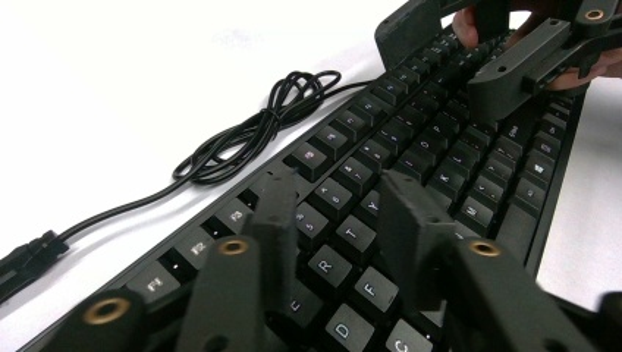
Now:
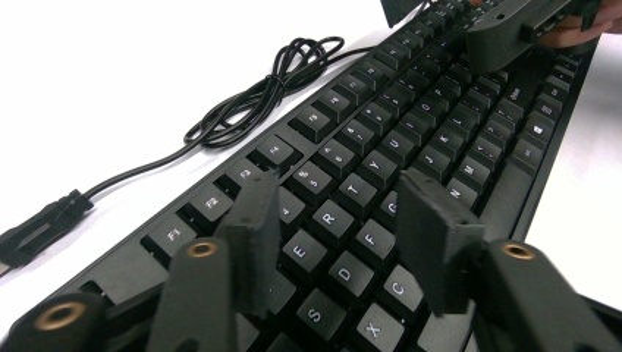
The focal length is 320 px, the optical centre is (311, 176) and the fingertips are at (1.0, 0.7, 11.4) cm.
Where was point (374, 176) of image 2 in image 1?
[373, 218]
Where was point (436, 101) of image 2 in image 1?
[435, 138]
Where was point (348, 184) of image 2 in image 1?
[346, 227]
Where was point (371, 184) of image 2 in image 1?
[370, 226]
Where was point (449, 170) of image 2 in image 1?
[451, 212]
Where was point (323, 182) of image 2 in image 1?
[319, 225]
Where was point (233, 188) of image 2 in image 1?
[223, 230]
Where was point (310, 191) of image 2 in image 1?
[305, 235]
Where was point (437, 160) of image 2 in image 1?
[439, 201]
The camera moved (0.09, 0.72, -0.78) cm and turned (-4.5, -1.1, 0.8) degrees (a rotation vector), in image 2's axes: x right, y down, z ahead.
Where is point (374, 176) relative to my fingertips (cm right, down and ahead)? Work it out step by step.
In image 1: (373, 218)
Lens distortion: small
With the camera's turn undone = (373, 218) rotated by (4.5, 1.1, -0.8) degrees = (379, 192)
Shift in y = 192 - 176 = 16 px
Pixels from centre = 192 - 176 = 16 px
Depth = (focal length · move down - pixels from centre · move ahead) / shift = (320 · 0.72 - 16 · (-0.78)) / 16 = (230.4 - (-12.48)) / 16 = 242.88 / 16 = 15.2 cm
Right of the camera = (x - centre x) · depth / focal length = (374 - 311) · 15.2 / 320 = 3.0 cm
Down from the camera = (y - centre y) · depth / focal length = (176 - 176) · 15.2 / 320 = 0.0 cm
From the fingertips = (right, down, depth) - fingertips = (3.0, 0.0, 15.2) - (1.0, 0.7, 11.4) = (2.0, -0.7, 3.8) cm
Between the fingers? no
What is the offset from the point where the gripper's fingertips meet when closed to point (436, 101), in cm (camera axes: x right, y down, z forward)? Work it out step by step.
In image 1: (435, 138)
Lens distortion: small
With the camera's turn undone = (435, 138) rotated by (4.5, 1.1, -0.8) degrees = (443, 110)
Shift in y = 110 - 101 = 9 px, too small to triangulate
Depth by eye ≈ 18.7 cm
Right of the camera = (x - centre x) · depth / focal length = (436 - 311) · 18.7 / 320 = 7.3 cm
Down from the camera = (y - centre y) · depth / focal length = (101 - 176) · 18.7 / 320 = -4.4 cm
From the fingertips = (right, down, depth) - fingertips = (7.3, -4.4, 18.7) - (1.0, 0.7, 11.4) = (6.3, -5.1, 7.3) cm
Between the fingers? no
